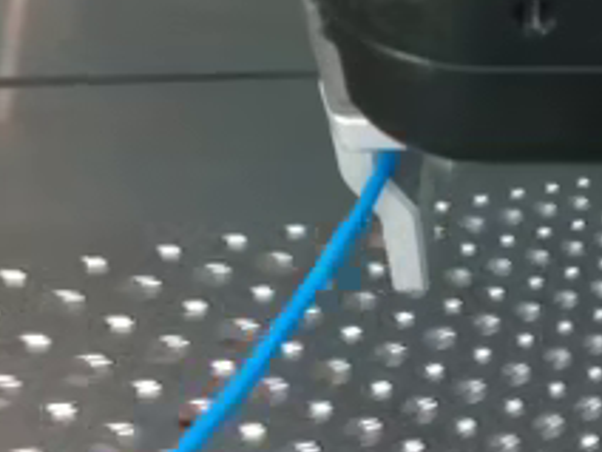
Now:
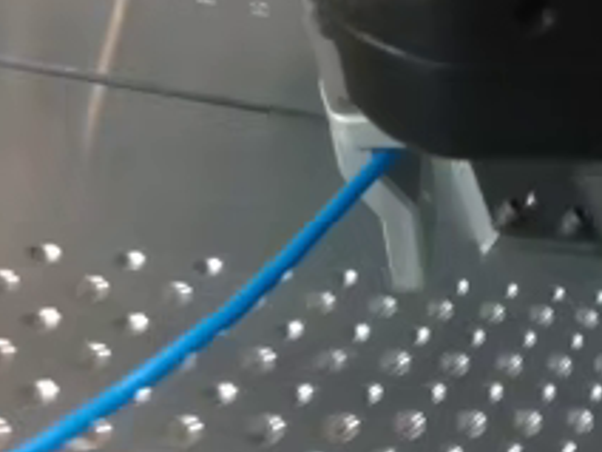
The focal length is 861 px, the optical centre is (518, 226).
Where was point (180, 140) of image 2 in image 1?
[156, 129]
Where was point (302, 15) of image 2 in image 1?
out of view
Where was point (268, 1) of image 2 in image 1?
out of view
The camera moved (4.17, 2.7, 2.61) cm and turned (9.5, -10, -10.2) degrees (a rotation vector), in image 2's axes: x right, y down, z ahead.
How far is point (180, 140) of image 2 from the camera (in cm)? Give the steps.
Match in image 1: (156, 129)
Lens distortion: small
Corrected for the turn = (156, 129) rotated by (-9.5, 10, 10.2) degrees = (333, 227)
Parallax in x = 333 - 180 = 153 px
Pixels from centre = 333 - 518 = -185 px
Depth = (focal length * move right - pixels from centre * move ahead) / parallax = (861 * 4.17 - (-185) * 2.61) / 153 = (3590.37 - (-482.85)) / 153 = 4073.22 / 153 = 26.6 cm
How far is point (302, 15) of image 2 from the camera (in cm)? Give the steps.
Match in image 1: out of view, so can't triangulate
Depth by eye ~ 33.7 cm
